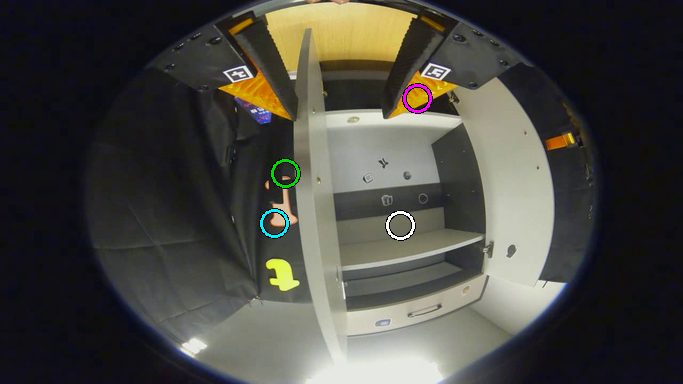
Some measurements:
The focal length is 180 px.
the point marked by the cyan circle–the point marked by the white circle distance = 71 cm
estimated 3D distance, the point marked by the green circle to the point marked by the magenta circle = 91 cm
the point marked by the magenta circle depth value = 10 cm
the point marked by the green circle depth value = 93 cm
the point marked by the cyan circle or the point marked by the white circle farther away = The point marked by the cyan circle
